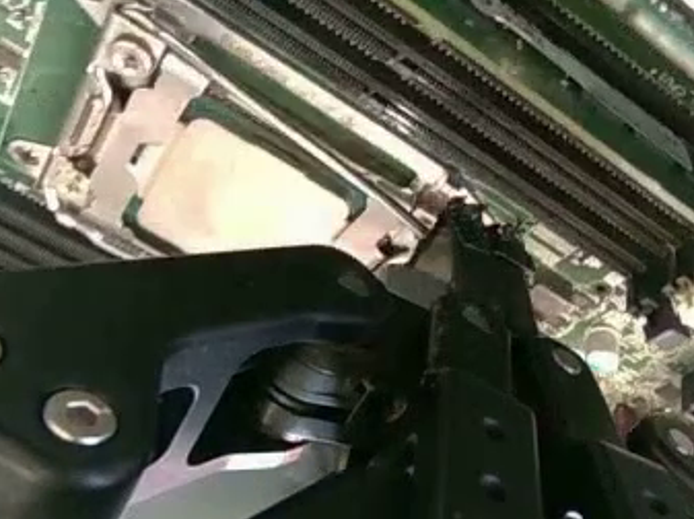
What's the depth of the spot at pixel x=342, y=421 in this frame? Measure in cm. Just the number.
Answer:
11.0
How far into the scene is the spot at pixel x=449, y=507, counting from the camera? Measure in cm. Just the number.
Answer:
7.4
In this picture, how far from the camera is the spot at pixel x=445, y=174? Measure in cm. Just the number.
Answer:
17.0
